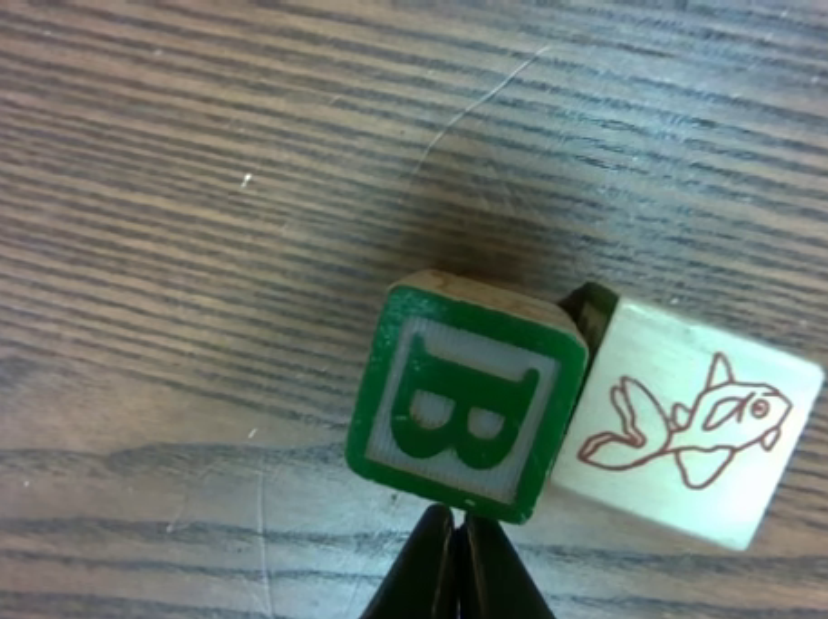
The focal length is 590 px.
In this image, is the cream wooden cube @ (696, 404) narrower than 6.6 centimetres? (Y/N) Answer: Y
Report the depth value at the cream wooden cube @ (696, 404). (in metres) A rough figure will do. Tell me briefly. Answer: The depth of the cream wooden cube @ (696, 404) is 0.08 metres.
